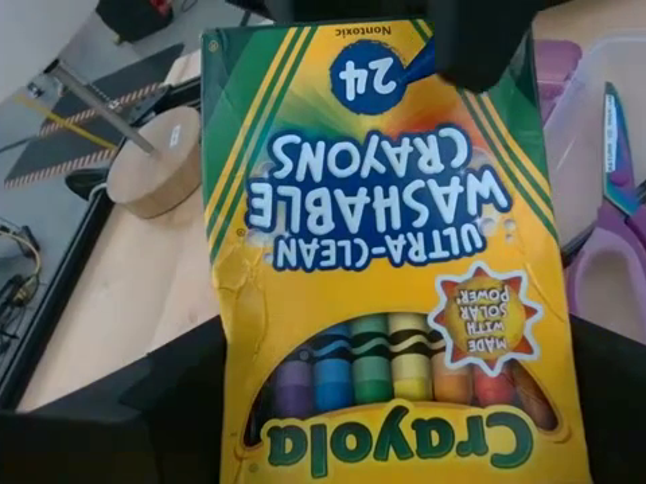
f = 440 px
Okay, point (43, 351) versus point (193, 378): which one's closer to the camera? point (193, 378)
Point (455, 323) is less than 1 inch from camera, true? No
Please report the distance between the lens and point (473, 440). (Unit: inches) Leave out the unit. 3
